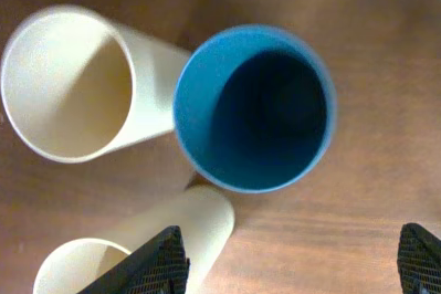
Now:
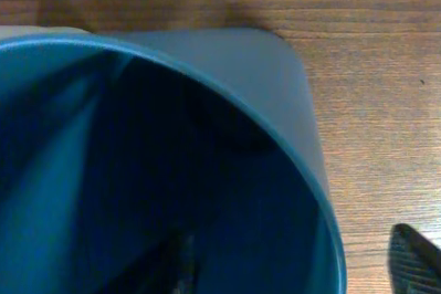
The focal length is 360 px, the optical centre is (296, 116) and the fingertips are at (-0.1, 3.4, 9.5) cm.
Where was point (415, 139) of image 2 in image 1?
[395, 151]
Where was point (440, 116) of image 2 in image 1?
[412, 136]
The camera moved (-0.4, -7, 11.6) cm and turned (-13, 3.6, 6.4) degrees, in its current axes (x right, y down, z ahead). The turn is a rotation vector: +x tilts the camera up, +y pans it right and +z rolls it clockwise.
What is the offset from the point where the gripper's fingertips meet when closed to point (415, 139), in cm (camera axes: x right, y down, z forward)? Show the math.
Same point in image 1: (395, 151)
Lens distortion: small
Without the rotation = (395, 151) rotated by (13, -3.6, -6.4) degrees = (370, 59)
Parallax in y = 59 - 139 = -80 px
Pixels from centre = 59 - 116 = -57 px
Depth = (focal length · move down - pixels from centre · move ahead) / parallax = (360 · (-7) - (-57) · 11.6) / (-80) = (-2520 - (-661.2)) / (-80) = -1858.8 / (-80) = 23.2 cm
Right of the camera = (x - centre x) · depth / focal length = (415 - 296) · 23.2 / 360 = 7.7 cm
Down from the camera = (y - centre y) · depth / focal length = (139 - 116) · 23.2 / 360 = 1.5 cm
Offset = (right, down, depth) - fingertips = (7.7, 1.5, 23.2) - (-0.1, 3.4, 9.5) = (7.8, -1.9, 13.7) cm
Would the fingertips close on that exact spot? no
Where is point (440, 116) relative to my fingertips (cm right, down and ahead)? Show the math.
Same point in image 1: (412, 136)
Lens distortion: small
Without the rotation = (412, 136) rotated by (13, -3.6, -6.4) degrees = (386, 42)
Parallax in y = 42 - 116 = -74 px
Pixels from centre = 42 - 116 = -74 px
Depth = (focal length · move down - pixels from centre · move ahead) / parallax = (360 · (-7) - (-74) · 11.6) / (-74) = (-2520 - (-858.4)) / (-74) = -1661.6 / (-74) = 22.5 cm
Right of the camera = (x - centre x) · depth / focal length = (440 - 296) · 22.5 / 360 = 9.0 cm
Down from the camera = (y - centre y) · depth / focal length = (116 - 116) · 22.5 / 360 = 0.0 cm
Offset = (right, down, depth) - fingertips = (9.0, 0.0, 22.5) - (-0.1, 3.4, 9.5) = (9.1, -3.4, 13.0) cm
Would the fingertips close on that exact spot? no
